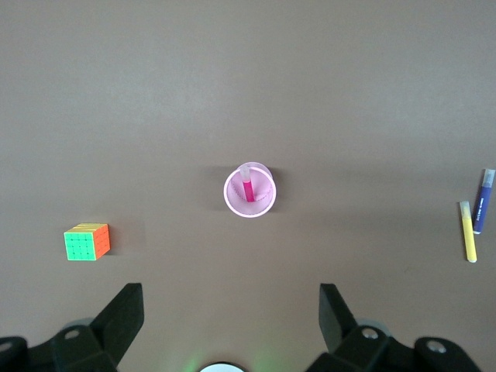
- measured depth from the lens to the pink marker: 49.4 centimeters
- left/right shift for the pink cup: right: 3.5 centimeters
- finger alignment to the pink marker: right: 0.1 centimeters, then up: 6.3 centimeters
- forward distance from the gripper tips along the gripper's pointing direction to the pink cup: 37.9 centimeters
